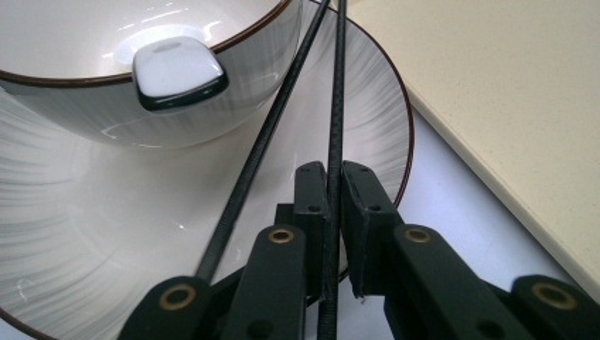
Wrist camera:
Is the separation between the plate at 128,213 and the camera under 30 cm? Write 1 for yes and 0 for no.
1
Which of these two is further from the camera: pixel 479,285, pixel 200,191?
pixel 200,191
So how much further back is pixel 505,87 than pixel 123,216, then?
3.8 cm
